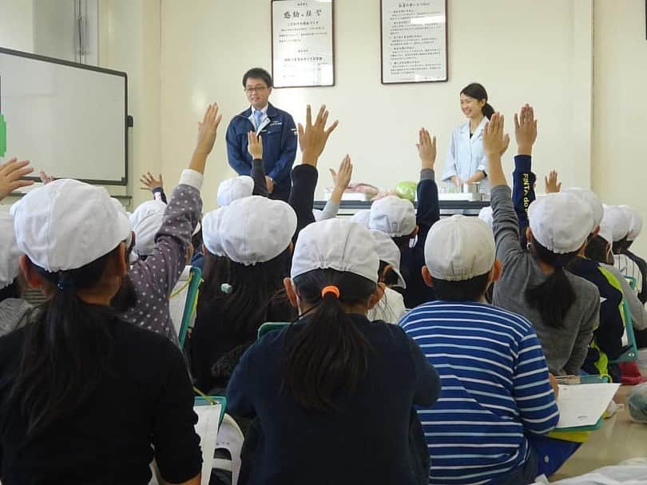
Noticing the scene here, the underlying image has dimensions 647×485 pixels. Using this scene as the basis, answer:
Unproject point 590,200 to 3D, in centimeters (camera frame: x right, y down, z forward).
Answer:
(96, -15, 269)

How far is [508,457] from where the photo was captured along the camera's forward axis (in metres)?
1.58

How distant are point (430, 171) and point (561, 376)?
50.8 inches

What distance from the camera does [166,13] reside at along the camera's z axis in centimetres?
673

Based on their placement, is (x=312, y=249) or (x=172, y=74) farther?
(x=172, y=74)

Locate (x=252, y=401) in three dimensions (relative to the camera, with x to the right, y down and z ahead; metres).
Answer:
(-0.12, 0.26, 1.22)

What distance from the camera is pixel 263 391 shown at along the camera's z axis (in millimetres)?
1208

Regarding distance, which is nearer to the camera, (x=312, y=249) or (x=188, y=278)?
(x=312, y=249)

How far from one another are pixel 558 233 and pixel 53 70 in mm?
4656

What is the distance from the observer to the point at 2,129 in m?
5.28

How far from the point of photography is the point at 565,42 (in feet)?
19.3

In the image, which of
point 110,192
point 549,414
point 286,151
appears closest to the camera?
point 549,414

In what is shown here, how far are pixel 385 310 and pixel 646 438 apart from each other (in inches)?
36.2

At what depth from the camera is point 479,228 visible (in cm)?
169

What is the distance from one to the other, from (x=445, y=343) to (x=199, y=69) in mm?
5584

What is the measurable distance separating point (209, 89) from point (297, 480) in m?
5.84

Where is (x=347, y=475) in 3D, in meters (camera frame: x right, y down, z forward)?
(0.04, 0.37, 1.18)

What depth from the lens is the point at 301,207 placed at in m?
2.42

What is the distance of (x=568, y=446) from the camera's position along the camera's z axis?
1.71 metres

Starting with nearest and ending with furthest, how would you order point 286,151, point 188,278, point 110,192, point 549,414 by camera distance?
point 549,414
point 188,278
point 286,151
point 110,192

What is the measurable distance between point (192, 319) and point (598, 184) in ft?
15.1

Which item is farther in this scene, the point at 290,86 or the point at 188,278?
the point at 290,86

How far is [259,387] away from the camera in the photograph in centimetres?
121
